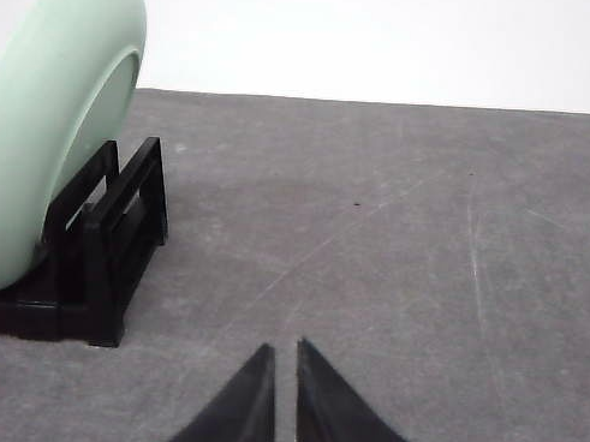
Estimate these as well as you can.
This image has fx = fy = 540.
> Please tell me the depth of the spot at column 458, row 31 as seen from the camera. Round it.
~68 cm
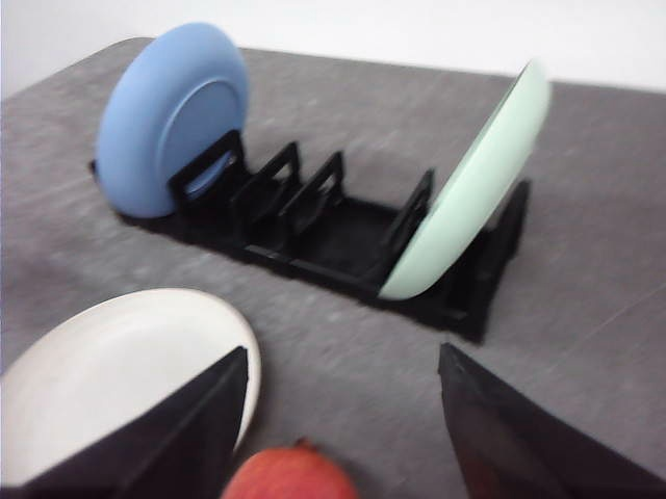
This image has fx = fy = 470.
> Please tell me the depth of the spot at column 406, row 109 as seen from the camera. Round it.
~64 cm
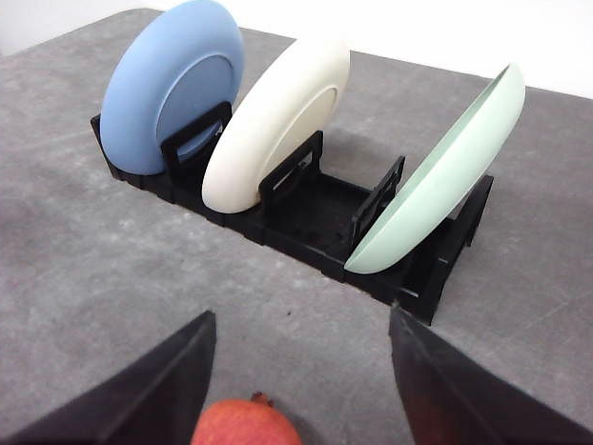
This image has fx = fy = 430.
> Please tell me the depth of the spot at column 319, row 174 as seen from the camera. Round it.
~48 cm
